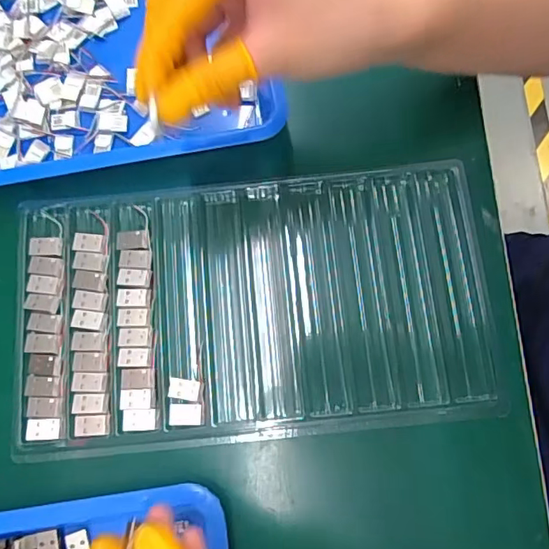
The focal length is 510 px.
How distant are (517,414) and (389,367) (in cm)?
7.9

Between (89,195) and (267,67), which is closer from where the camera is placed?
(267,67)

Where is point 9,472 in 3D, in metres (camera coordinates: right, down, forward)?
(-0.158, 0.119, 0.302)

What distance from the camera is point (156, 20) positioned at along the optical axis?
0.228m

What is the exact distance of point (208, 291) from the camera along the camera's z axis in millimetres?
322

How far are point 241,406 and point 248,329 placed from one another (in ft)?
0.156

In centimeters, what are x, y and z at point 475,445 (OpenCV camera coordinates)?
(12.1, 10.2, 29.8)

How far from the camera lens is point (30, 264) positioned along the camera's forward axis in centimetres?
32.3

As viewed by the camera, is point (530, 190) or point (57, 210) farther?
point (530, 190)

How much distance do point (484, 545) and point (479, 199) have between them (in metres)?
0.212

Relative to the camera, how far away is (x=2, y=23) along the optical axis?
1.215 feet

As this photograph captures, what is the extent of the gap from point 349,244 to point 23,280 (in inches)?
8.24

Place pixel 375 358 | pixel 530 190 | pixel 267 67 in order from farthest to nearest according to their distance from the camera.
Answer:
pixel 530 190 → pixel 375 358 → pixel 267 67

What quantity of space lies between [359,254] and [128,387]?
0.553 ft

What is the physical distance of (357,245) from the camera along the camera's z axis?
0.337m

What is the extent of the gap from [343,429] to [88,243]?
19.8cm

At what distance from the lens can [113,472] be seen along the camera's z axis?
0.988 ft

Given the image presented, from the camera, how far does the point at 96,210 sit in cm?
33.4

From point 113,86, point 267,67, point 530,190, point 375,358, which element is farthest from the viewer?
point 530,190

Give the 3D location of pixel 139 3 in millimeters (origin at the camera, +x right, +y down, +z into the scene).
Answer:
(-99, -200, 380)

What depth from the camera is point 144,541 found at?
0.190 meters

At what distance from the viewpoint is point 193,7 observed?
8.79 inches
